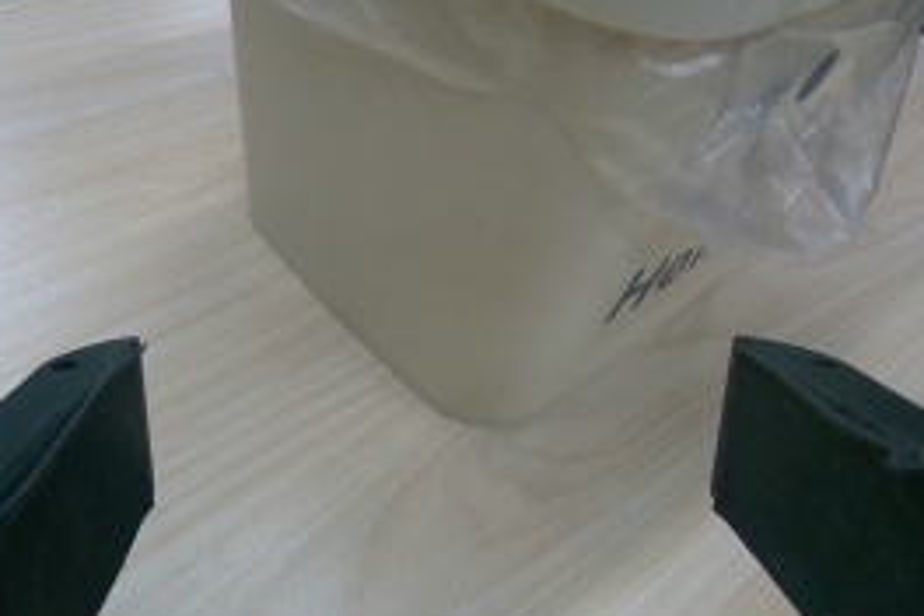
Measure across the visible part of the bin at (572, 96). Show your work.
Physical size ≈ 18.5 cm
Edges: (246, 166), (880, 166)
Size in the image = 880 - 246 = 634 px
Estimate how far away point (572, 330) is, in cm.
20.6
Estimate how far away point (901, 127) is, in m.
0.38
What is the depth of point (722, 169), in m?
0.16
